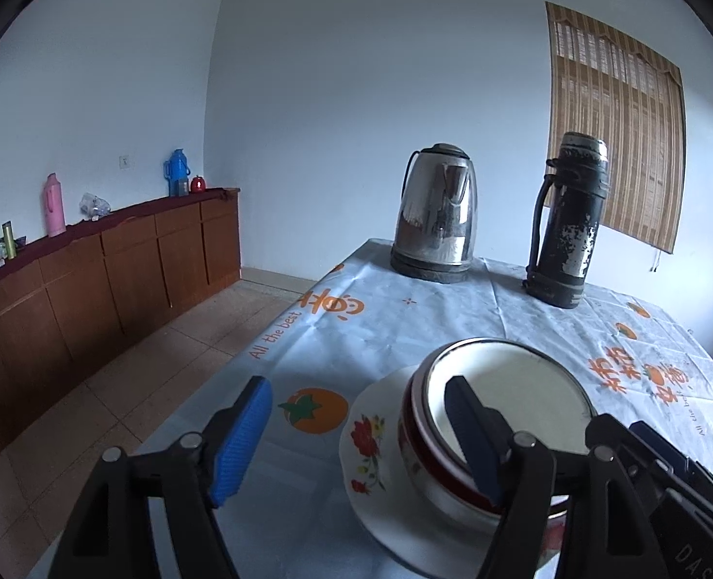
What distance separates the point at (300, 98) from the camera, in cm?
around 172.0 centimeters
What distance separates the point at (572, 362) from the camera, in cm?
around 30.7 centimeters
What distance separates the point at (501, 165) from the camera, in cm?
around 149.3 centimeters
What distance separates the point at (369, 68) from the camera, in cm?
around 150.6 centimeters
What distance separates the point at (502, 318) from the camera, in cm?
around 40.9 centimeters
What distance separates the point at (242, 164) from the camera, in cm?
around 205.9 centimeters
